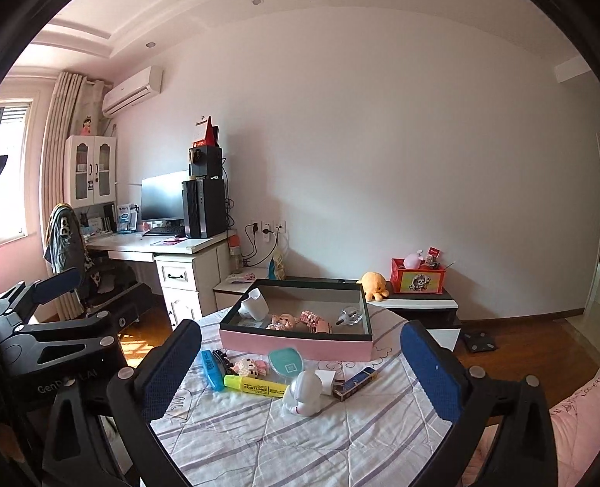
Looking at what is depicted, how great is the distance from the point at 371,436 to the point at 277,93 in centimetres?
176.8

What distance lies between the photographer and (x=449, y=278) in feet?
4.661

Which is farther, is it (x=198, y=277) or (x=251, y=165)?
(x=251, y=165)

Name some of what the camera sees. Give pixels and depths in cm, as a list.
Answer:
- pink open box [295,344]: 37.8 cm
- dark box [355,382]: 30.3 cm
- teal case [286,362]: 33.6 cm
- yellow highlighter [255,385]: 29.7 cm
- pink block toy [251,367]: 32.7 cm
- low dark cabinet [415,303]: 117.6 cm

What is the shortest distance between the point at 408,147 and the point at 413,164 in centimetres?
11.2

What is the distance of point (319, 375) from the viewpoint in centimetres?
31.8

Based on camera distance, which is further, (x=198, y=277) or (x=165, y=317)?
(x=165, y=317)

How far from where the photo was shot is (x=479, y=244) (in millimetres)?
1332

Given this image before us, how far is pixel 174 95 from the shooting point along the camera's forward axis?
1543mm

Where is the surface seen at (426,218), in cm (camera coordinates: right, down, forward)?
(81.4, -16.8, 138.9)

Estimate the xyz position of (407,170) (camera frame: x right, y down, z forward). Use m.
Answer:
(0.683, -0.471, 1.359)

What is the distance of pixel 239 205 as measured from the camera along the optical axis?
1609 millimetres

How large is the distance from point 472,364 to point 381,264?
93.0 cm

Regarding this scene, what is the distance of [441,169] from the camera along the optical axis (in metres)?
1.309

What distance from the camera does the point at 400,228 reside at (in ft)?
4.709

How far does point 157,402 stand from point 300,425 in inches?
10.18

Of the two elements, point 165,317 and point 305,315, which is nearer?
point 305,315

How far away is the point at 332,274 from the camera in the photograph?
1.578 metres
